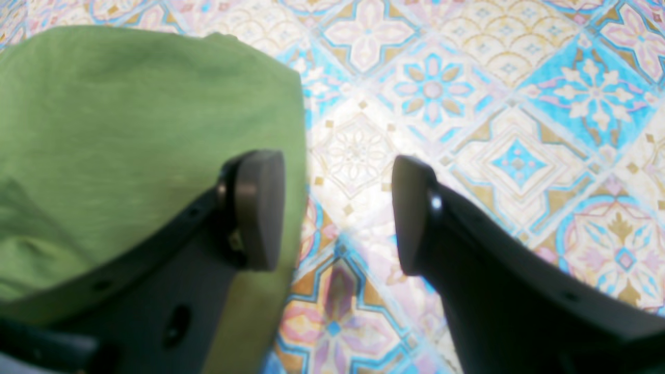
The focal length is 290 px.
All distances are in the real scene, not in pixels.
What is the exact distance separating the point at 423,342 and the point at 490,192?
114 mm

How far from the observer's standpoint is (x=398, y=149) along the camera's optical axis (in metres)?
0.229

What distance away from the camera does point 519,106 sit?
0.746 feet

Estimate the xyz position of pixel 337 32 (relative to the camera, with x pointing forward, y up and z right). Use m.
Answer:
(0.280, 0.153, 0.005)

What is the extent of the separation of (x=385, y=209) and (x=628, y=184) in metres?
0.170

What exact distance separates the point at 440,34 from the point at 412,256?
24.8cm

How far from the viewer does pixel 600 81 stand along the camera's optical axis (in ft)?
0.738

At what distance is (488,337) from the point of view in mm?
65

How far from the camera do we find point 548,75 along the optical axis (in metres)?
0.233

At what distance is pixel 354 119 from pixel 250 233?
180mm

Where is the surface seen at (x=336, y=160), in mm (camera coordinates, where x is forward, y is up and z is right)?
(234, 23, 3)

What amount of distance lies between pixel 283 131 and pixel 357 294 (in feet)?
0.429

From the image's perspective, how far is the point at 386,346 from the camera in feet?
0.604

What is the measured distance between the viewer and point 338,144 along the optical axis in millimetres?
239

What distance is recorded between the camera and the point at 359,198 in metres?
0.220

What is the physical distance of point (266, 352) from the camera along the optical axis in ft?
0.619

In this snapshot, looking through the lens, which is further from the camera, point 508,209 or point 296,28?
point 296,28

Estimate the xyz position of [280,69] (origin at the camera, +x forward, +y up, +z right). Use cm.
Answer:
(25.4, 10.6, -4.7)

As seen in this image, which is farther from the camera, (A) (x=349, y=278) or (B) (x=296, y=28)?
(B) (x=296, y=28)

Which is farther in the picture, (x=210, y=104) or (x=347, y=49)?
(x=347, y=49)

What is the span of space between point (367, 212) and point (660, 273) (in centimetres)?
19.1
